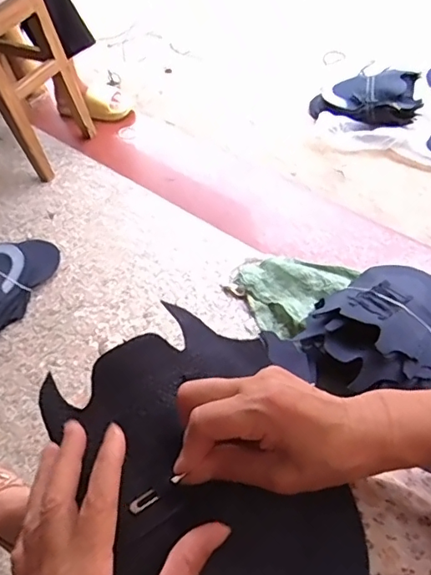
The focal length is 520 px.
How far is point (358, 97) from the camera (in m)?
1.384
